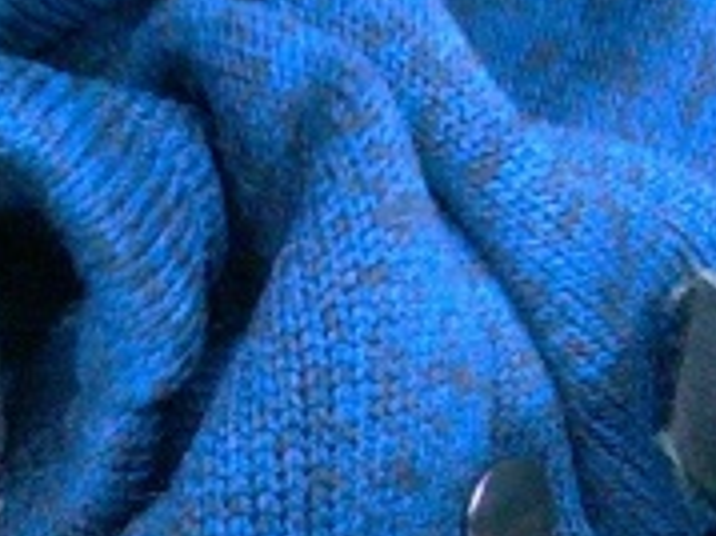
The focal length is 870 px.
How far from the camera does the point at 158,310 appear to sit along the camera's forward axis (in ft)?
0.244

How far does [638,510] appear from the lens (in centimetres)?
8.9

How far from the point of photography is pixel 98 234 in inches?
2.88

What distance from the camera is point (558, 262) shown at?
0.083 meters

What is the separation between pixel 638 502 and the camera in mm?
89

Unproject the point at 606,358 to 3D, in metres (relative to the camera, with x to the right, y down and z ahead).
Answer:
(0.023, 0.009, 0.086)

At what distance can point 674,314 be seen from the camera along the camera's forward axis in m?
0.090

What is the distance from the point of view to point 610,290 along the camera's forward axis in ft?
0.282

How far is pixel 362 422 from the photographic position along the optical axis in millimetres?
69

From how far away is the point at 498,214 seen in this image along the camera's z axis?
8.2 cm
